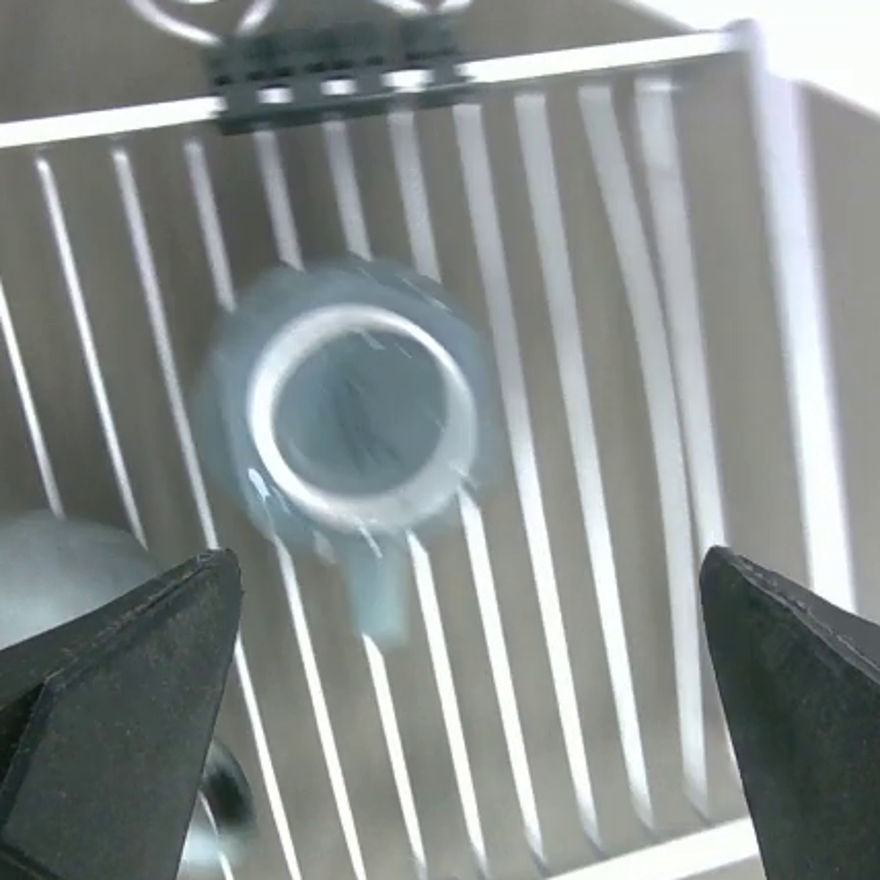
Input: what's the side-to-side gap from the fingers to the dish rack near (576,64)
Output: Estimate: 35 millimeters to the right.
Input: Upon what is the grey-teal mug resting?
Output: On the wire rack
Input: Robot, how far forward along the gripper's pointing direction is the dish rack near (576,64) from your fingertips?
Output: That'd be 195 millimeters.
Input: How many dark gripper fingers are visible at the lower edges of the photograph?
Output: Two
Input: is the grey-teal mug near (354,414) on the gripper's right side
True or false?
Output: false
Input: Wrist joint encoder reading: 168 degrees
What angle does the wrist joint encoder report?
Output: 168 degrees
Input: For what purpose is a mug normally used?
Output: It is normally used for drinking beverages.
